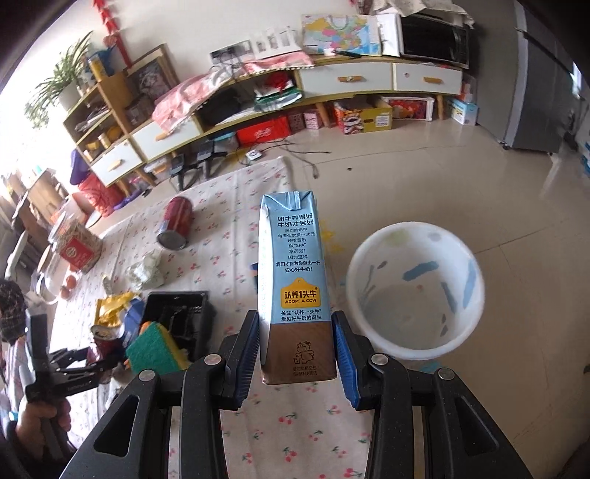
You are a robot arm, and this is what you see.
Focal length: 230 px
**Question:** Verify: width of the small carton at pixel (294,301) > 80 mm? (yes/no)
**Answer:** No.

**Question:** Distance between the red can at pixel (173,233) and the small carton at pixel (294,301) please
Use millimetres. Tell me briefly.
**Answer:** Around 286 mm, point to point.

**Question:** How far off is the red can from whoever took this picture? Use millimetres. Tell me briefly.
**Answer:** About 316 mm from the camera.

